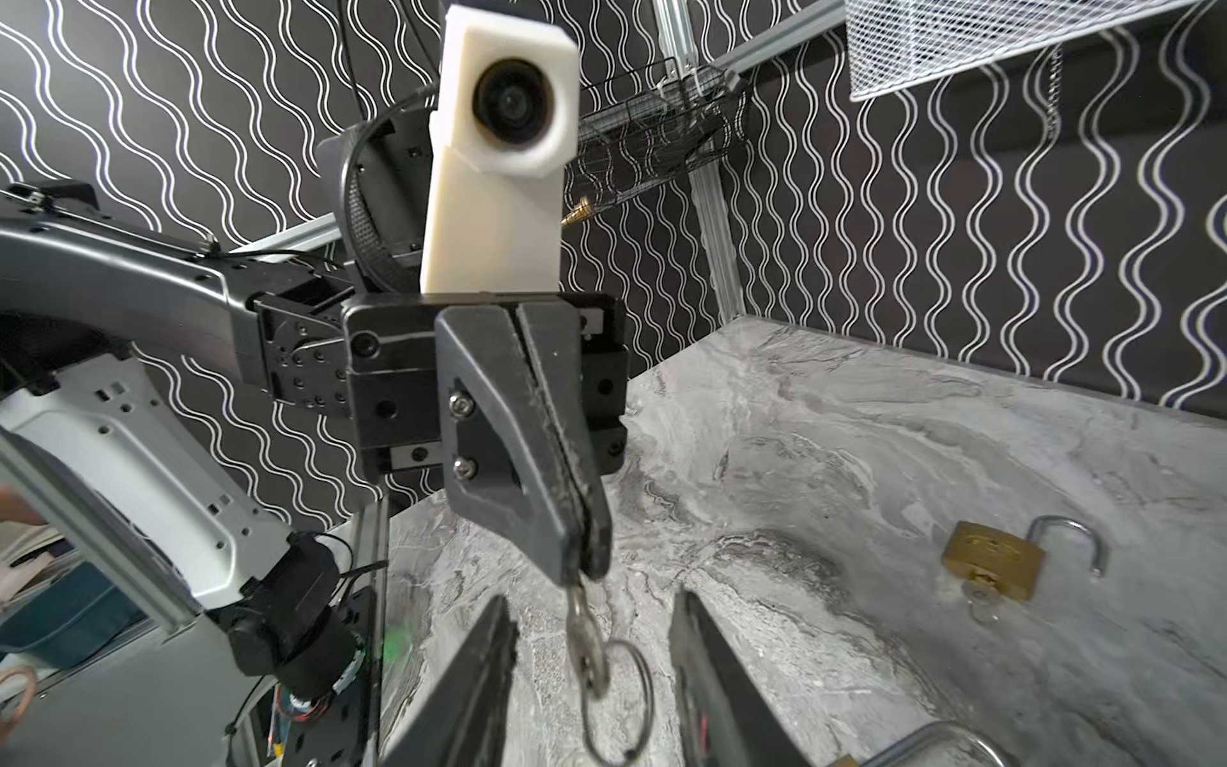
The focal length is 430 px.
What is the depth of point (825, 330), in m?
0.719
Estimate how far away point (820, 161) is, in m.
0.613
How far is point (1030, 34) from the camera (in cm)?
29.0
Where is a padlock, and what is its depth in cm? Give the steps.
Location: (986, 555)
Edge pixels: (984, 583), (1004, 532)
Apparent size = sqrt((1004 - 984)**2 + (583 - 532)**2) = 55 px
Actual size ~ 4.2 cm
Depth = focal length * actual size / apparent size = 430 * 4.2 / 55 = 32.8 cm
